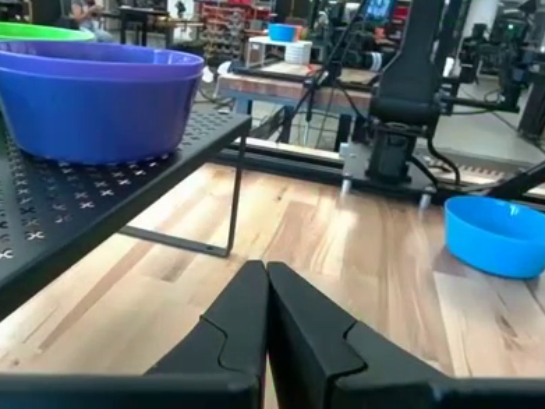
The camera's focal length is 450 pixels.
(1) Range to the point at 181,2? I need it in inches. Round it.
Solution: 154 inches from the camera.
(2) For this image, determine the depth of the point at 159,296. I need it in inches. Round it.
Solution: The point at 159,296 sits about 14 inches away.
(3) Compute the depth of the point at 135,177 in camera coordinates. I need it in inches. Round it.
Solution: That's 9 inches.
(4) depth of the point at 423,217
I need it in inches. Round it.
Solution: Maybe 24 inches.
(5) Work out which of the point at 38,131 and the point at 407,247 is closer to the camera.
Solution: The point at 38,131 is the nearer one.
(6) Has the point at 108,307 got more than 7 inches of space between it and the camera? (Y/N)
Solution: Y
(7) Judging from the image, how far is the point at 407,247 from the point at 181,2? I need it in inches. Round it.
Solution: Close to 156 inches.
